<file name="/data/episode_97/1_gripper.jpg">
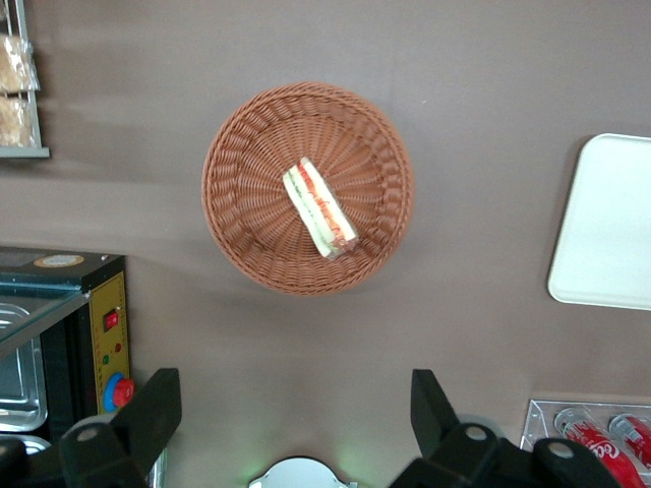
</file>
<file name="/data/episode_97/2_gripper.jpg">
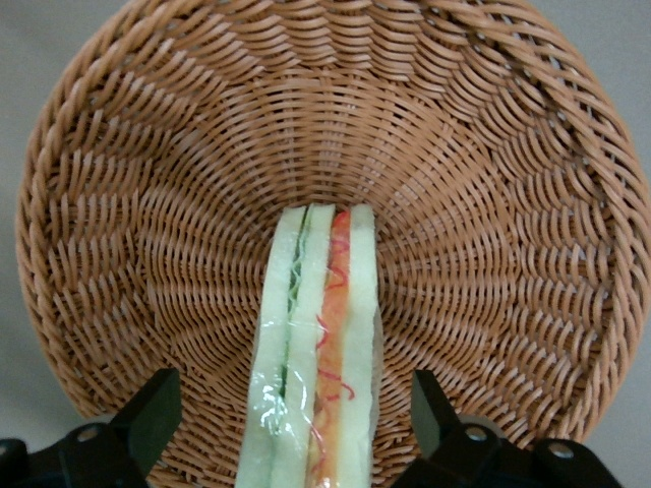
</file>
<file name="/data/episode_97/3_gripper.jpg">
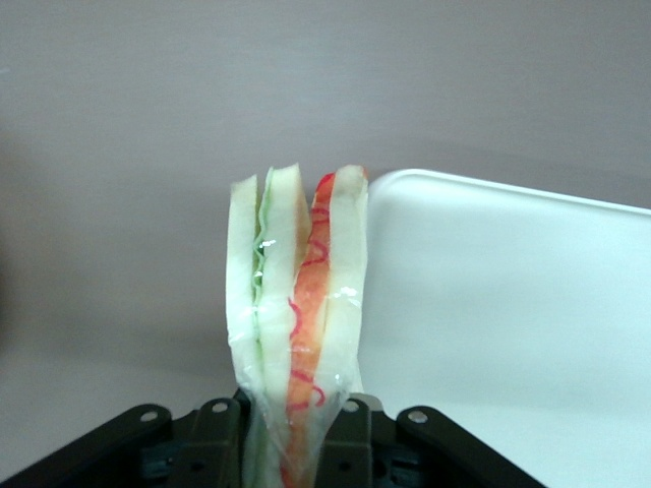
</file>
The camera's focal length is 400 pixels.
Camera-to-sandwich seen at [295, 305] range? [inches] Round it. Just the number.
5
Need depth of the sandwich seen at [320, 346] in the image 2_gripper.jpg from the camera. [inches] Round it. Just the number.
6
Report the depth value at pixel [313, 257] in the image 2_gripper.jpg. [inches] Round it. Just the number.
7
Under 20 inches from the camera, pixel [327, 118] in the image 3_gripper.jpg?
Yep.
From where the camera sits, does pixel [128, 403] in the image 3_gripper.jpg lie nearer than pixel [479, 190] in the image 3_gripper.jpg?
Nope.
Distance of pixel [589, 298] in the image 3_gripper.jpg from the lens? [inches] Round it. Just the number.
11
